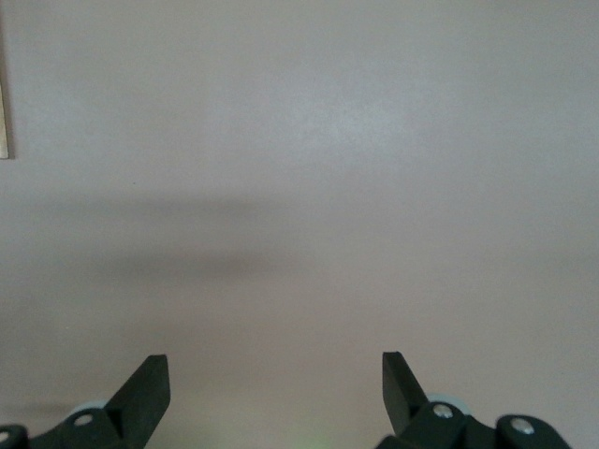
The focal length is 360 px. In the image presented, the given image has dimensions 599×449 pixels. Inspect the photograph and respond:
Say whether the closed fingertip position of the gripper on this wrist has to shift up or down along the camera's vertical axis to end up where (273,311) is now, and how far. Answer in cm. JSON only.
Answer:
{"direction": "down", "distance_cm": 8.6}

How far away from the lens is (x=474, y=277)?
0.62 m

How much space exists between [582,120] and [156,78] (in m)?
0.67

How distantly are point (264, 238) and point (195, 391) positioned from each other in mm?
304

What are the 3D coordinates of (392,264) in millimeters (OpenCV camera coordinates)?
(152, 64, 608)

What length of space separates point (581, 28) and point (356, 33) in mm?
344

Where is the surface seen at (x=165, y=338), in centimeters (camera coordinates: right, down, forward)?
(-23.2, 19.1, 61.2)

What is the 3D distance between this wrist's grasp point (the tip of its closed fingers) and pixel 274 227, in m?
0.43

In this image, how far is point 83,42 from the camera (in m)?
0.52

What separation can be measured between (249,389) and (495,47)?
69.0 centimetres

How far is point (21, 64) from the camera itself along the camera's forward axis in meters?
0.52

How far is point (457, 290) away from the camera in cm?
62.3

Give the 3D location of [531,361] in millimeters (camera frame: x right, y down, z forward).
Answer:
(420, 249, 657)

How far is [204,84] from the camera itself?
53.9 centimetres

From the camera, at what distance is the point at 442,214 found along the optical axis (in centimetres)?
59.6

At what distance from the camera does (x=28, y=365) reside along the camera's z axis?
60.8 centimetres

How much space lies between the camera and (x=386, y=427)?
26.32 inches

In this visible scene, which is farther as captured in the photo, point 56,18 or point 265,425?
point 265,425

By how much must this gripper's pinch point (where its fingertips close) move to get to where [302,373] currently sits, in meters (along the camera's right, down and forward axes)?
(0.012, 0.201, 0.474)

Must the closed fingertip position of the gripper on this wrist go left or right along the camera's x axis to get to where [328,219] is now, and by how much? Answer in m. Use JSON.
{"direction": "right", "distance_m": 0.053}

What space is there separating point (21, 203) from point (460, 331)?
0.76 m

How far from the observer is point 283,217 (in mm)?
584

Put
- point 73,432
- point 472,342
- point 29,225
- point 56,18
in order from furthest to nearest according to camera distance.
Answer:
point 472,342 → point 29,225 → point 56,18 → point 73,432

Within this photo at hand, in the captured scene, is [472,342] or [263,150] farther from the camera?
[472,342]

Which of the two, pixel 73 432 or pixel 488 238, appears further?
pixel 488 238

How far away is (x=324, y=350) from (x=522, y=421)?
563mm

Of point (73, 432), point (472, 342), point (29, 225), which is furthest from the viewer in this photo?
point (472, 342)
